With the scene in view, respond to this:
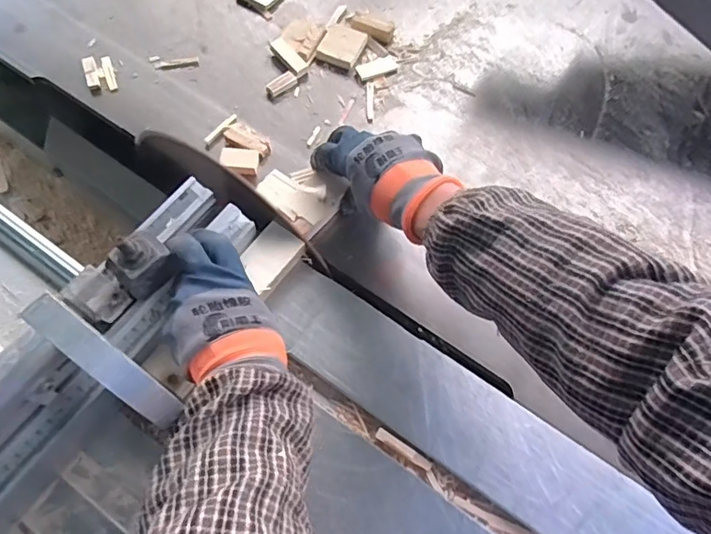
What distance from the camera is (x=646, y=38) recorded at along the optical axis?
2.165 feet

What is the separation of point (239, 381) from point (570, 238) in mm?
233

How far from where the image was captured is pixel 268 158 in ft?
1.86

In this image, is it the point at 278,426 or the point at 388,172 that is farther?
the point at 388,172

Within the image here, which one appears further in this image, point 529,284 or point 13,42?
point 13,42

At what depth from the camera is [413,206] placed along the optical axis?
42.2 cm

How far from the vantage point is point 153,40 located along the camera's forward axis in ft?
2.09

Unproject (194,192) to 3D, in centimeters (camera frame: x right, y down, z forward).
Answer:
(-15.1, -7.0, 47.6)

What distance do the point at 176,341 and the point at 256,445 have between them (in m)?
0.12

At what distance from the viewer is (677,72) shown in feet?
2.10

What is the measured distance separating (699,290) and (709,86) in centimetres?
48.9

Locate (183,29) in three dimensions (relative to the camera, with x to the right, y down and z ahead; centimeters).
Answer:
(-21.9, -30.2, 64.7)

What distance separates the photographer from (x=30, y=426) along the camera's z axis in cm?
38.4

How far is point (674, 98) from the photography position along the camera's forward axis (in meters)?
0.62

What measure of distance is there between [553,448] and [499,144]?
332mm

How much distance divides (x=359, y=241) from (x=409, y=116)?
6.27 inches

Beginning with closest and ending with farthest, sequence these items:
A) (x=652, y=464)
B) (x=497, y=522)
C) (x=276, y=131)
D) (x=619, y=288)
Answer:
(x=652, y=464), (x=619, y=288), (x=497, y=522), (x=276, y=131)

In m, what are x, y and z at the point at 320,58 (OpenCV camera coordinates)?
(-0.043, -0.256, 0.626)

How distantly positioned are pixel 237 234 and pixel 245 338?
12.1 centimetres

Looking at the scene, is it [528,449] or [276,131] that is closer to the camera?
[528,449]

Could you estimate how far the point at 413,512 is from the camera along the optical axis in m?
0.43

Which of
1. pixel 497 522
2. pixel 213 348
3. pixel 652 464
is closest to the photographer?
pixel 652 464

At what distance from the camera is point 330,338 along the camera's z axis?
0.48 metres
